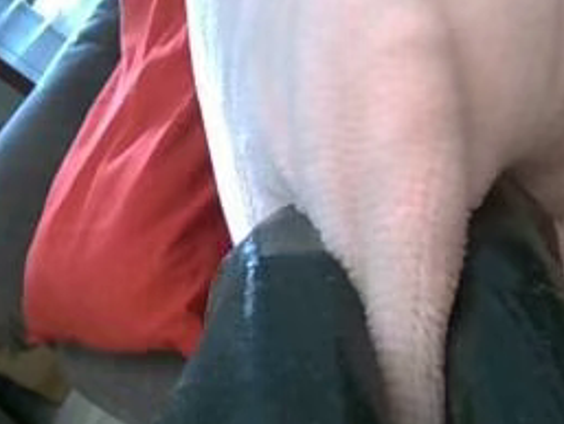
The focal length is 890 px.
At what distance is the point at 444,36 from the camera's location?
7.7 centimetres

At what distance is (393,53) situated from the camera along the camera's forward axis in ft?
0.244

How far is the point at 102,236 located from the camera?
78.7 centimetres

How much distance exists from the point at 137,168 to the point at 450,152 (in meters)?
0.723

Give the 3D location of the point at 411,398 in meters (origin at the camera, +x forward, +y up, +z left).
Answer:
(0.061, -0.013, -0.009)

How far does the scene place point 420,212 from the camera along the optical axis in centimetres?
6.6

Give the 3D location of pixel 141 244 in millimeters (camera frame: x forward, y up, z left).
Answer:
(781, -29, 124)

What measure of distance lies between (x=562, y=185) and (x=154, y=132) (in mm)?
708

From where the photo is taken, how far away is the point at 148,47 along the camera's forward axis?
0.871 m

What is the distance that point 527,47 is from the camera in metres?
0.079

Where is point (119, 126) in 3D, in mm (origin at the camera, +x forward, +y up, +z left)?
(810, 78, 147)

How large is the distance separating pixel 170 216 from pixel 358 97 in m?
0.711

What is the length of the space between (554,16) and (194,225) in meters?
0.713

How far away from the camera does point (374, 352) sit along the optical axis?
62 mm

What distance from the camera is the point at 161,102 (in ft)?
2.593

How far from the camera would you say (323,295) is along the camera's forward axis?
0.064m
